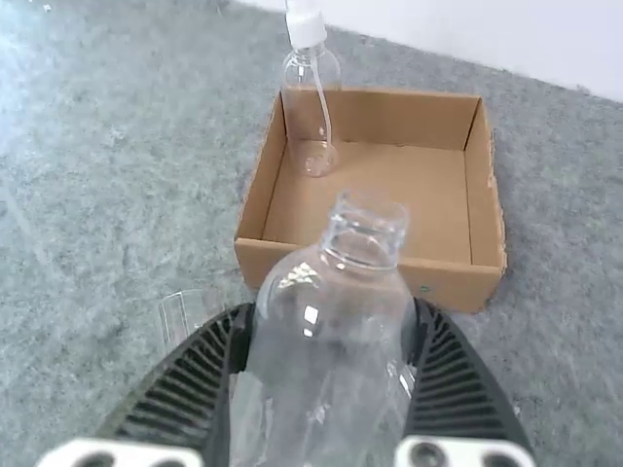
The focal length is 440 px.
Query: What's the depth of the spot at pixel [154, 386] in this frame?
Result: 9 cm.
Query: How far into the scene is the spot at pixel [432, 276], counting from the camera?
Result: 26 cm.
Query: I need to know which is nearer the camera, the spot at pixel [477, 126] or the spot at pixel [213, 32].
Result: The spot at pixel [477, 126].
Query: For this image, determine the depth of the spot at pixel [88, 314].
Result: 30 cm.
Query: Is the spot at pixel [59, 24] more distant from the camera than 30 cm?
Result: Yes.
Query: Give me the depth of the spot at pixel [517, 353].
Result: 26 cm.
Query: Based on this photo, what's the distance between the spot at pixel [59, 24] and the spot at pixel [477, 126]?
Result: 50 cm.
